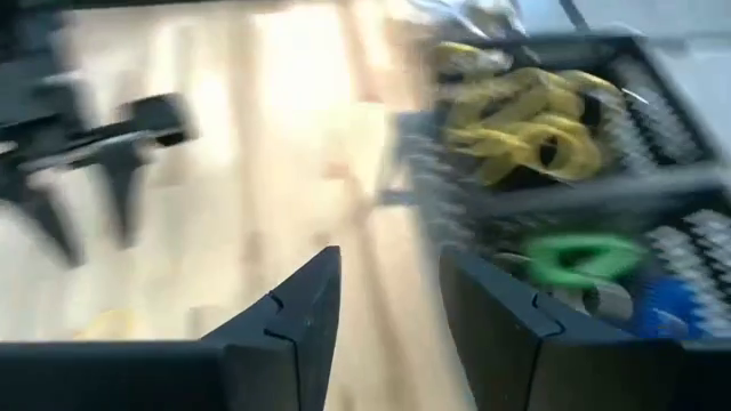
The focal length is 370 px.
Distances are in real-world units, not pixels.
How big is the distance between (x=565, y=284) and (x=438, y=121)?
130mm

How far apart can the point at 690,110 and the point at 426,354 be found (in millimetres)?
259

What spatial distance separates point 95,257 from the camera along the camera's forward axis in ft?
1.130

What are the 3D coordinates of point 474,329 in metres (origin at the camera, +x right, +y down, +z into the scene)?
(0.025, 0.029, 0.086)

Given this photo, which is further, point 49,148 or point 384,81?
point 384,81

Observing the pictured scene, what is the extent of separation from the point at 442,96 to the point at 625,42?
0.426ft

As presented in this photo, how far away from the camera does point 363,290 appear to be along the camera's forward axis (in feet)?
1.142

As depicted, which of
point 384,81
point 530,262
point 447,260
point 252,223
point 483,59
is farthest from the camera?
point 384,81

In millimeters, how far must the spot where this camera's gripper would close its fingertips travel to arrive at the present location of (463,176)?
140

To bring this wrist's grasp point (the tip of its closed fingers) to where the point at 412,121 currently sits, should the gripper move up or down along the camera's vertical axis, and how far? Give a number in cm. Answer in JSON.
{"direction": "up", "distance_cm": 7.7}

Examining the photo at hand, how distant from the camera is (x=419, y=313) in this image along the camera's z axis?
0.343m

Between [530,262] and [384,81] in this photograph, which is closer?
[530,262]

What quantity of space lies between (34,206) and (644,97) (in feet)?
1.432

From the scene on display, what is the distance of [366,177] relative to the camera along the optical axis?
39.8 cm

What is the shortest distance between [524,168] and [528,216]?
47 millimetres

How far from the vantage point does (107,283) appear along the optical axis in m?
0.335

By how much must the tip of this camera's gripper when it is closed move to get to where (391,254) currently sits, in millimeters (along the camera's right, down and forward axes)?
(16, 29, 255)

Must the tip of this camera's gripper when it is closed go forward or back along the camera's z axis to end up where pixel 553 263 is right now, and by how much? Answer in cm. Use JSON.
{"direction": "forward", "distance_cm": 11.4}

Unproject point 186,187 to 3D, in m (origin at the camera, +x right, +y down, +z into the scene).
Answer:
(-0.180, -0.018, 0.380)

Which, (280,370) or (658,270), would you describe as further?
(658,270)

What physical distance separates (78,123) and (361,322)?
10.78 inches

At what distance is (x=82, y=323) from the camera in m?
0.320

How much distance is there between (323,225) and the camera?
372 mm

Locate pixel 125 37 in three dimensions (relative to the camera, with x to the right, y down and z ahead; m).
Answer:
(-0.295, -0.207, 0.459)

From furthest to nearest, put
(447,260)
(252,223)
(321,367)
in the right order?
(252,223), (447,260), (321,367)

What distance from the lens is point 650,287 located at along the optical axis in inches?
8.97

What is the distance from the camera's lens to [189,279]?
34.2cm
